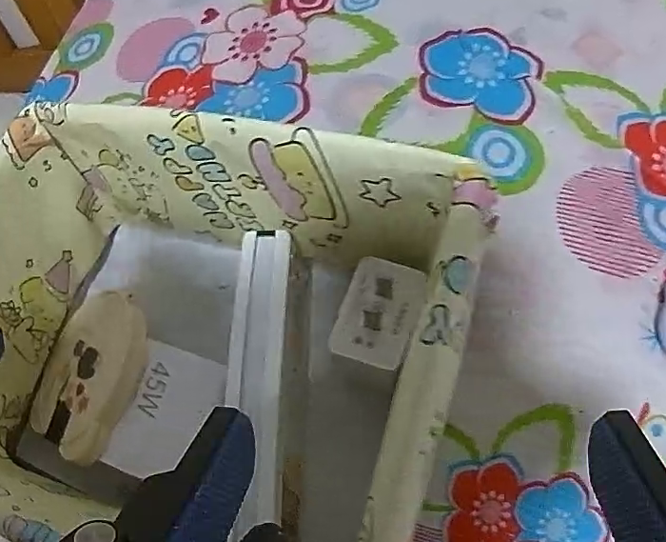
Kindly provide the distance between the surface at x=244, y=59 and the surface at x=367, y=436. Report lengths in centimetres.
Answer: 24.6
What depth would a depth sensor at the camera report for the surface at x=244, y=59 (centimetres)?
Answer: 35.4
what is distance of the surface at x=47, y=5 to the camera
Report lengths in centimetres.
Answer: 61.8
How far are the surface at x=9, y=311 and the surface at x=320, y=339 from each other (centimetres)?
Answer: 14.0
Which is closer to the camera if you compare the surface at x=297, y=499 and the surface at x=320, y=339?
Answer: surface at x=297, y=499
